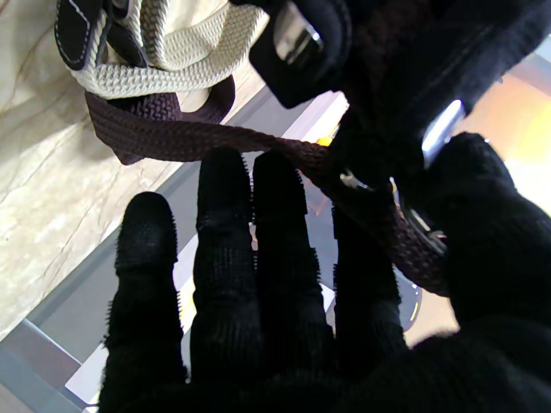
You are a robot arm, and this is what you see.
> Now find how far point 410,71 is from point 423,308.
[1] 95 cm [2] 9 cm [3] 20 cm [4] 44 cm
4
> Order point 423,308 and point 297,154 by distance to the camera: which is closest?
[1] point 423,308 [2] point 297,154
2
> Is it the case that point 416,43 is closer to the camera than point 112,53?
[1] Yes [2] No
1
